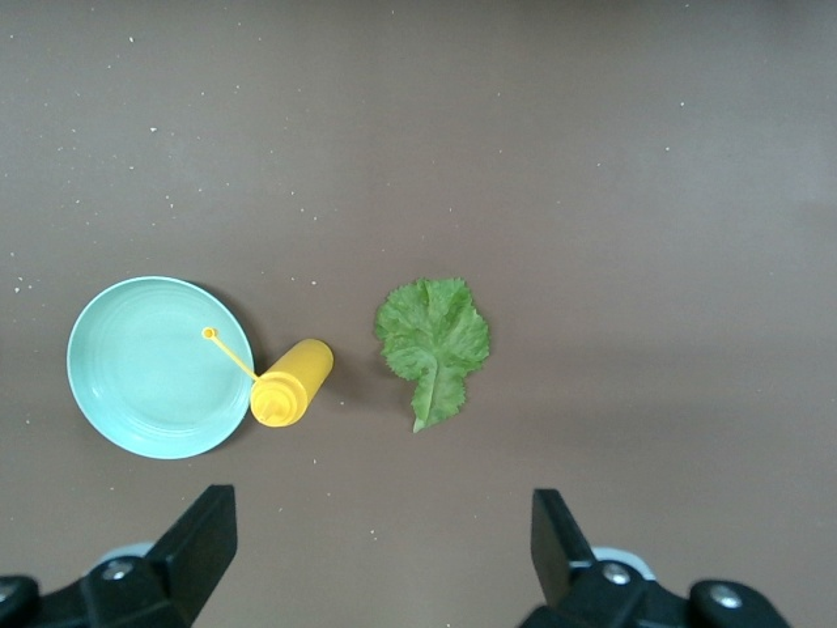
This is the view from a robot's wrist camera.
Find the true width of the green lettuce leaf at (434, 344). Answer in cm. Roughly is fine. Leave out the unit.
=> 11
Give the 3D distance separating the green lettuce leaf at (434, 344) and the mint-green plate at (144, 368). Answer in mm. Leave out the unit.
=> 318
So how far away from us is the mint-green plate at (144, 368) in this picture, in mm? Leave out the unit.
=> 550
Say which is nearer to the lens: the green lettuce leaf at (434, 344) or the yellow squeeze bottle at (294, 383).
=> yellow squeeze bottle
